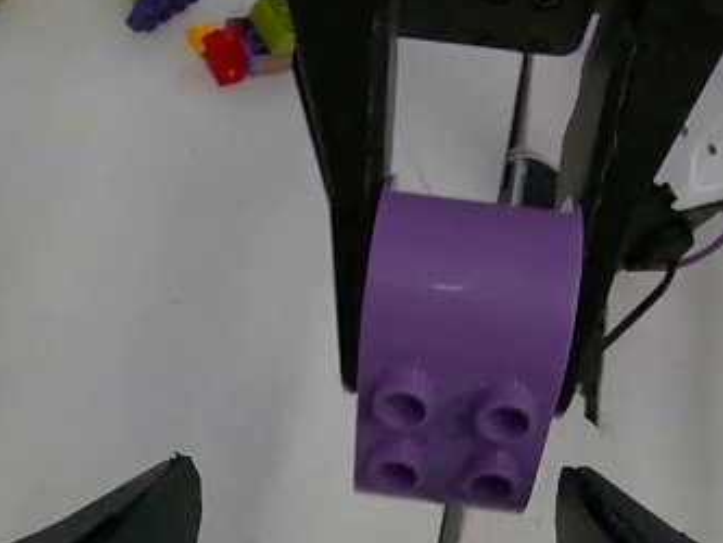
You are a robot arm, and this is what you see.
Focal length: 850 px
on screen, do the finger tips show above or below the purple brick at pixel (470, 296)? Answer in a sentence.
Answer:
In the picture, the finger tips are below the purple brick at pixel (470, 296).
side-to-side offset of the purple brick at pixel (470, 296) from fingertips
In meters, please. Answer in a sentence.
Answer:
Centering the tool tip on the purple brick at pixel (470, 296) calls for a sideways translation of 0.015 m right.
